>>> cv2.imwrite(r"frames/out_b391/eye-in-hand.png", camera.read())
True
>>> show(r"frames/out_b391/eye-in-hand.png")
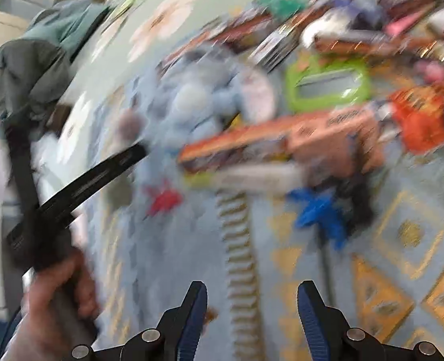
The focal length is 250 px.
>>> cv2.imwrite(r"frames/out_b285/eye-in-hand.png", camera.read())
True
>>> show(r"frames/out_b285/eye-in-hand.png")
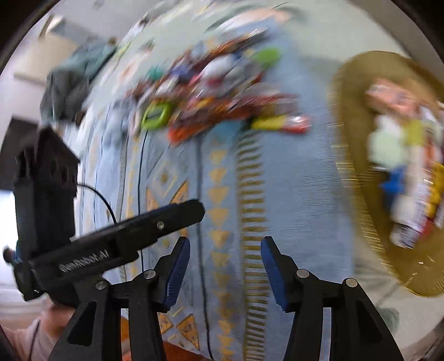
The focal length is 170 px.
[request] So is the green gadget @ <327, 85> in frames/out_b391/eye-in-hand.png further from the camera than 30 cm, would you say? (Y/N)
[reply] N
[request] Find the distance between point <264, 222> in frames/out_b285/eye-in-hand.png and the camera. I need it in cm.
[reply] 19
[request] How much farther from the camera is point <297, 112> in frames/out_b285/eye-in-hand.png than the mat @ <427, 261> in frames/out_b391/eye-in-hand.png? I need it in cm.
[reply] 7
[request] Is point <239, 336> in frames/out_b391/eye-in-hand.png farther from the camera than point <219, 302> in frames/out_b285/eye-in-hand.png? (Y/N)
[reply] N
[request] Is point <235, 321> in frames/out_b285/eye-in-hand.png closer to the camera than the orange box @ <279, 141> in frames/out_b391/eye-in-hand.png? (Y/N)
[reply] N
